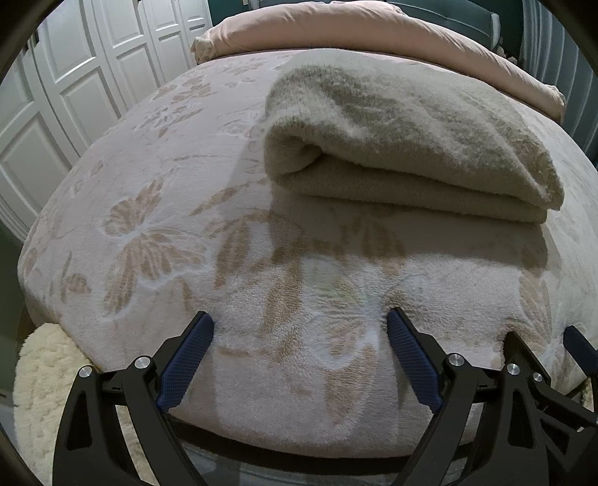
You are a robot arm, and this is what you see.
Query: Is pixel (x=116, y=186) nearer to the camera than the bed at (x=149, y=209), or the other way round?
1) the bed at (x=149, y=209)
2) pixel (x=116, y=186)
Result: 1
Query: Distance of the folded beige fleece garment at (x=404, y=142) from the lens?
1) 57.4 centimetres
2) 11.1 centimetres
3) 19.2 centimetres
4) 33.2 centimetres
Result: 2
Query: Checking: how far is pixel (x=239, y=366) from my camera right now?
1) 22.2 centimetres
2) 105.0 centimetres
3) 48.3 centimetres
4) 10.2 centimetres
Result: 4
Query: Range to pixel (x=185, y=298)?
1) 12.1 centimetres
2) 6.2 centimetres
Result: 1
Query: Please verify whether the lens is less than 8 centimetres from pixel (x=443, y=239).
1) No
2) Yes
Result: 1
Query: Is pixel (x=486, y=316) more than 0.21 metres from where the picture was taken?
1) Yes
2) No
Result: 2
